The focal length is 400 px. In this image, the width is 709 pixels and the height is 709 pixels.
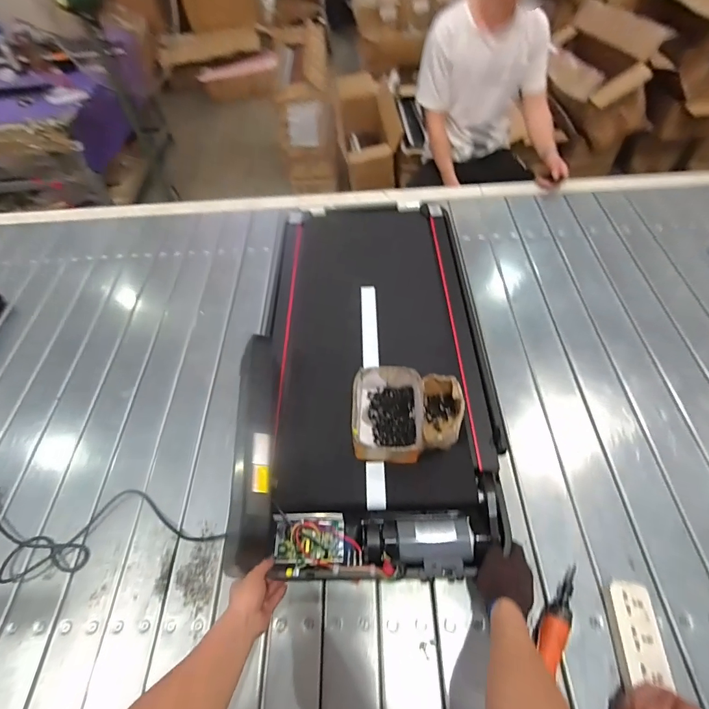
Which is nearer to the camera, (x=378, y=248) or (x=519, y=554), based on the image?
(x=519, y=554)

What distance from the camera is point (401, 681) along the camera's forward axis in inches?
26.01

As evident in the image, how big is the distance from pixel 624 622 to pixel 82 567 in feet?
3.390

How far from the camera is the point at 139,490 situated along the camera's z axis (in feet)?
2.890

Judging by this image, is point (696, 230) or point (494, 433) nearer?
point (494, 433)

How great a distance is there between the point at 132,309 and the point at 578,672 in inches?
56.47

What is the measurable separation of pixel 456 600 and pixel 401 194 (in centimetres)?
141.5

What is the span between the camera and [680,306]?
119.2cm

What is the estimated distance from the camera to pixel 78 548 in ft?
2.669

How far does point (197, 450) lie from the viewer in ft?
3.083

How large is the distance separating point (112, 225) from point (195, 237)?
39.4 cm

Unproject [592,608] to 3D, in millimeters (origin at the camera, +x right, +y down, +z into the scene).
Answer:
(437, 466, 712)

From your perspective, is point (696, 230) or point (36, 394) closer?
point (36, 394)

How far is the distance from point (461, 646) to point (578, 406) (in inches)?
22.23

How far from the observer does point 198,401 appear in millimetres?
1025

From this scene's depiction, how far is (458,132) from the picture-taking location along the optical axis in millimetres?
1689

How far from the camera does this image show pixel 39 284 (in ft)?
4.664

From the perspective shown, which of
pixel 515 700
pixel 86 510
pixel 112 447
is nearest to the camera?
pixel 515 700

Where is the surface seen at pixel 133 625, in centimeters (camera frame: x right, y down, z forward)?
(-41.3, 50.6, 72.2)

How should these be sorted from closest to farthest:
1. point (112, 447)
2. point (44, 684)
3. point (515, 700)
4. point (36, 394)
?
point (515, 700)
point (44, 684)
point (112, 447)
point (36, 394)

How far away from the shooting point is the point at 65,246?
1528mm

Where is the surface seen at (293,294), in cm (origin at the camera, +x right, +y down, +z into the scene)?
(-17.7, -17.3, 114.6)

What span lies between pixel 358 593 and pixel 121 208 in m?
1.760
